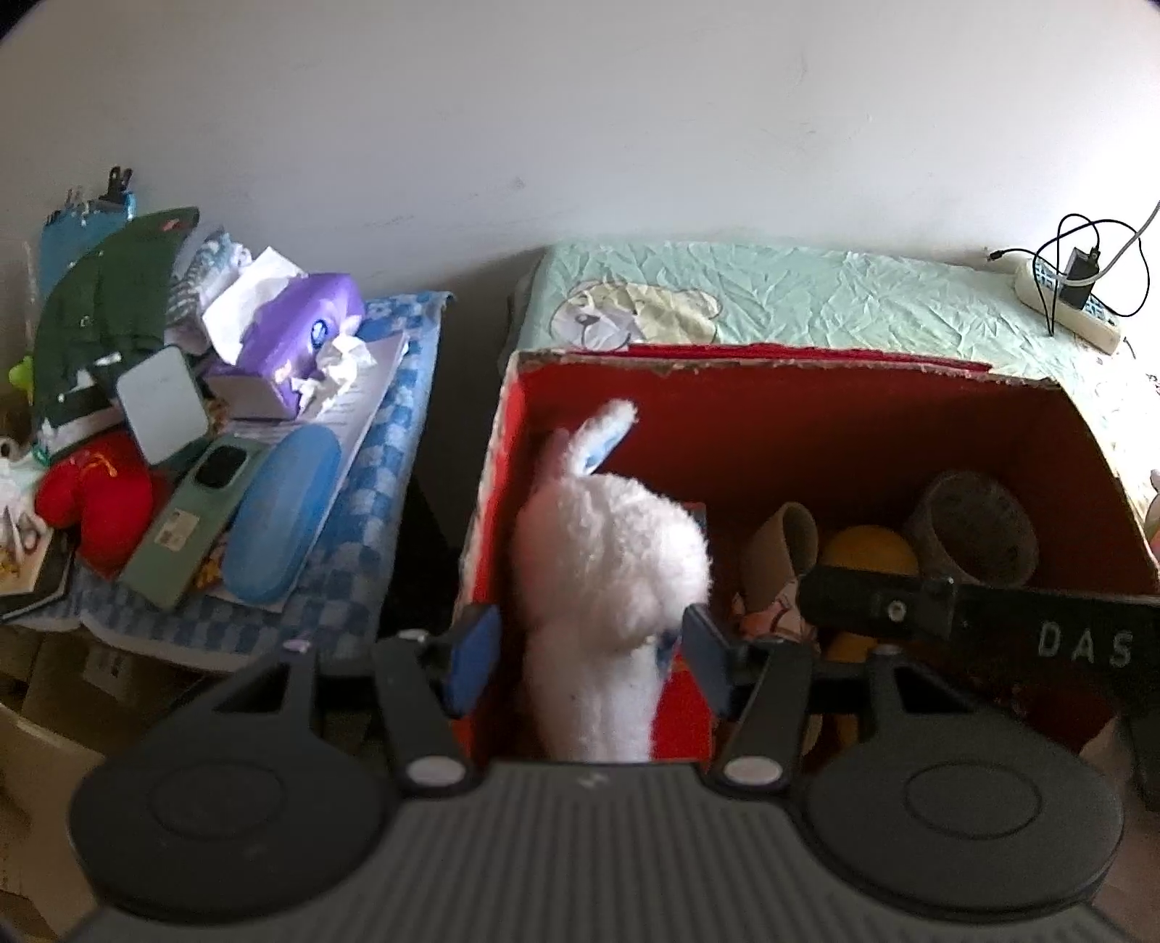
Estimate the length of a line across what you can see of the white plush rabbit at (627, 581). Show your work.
Actual size ≈ 6.7 cm
Endpoints: (514, 589), (710, 576)
Size in pixels = sqrt((710 - 514)^2 + (589 - 576)^2) = 196 px
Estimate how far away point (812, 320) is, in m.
0.454
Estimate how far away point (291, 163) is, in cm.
46.6
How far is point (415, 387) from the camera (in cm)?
43.9
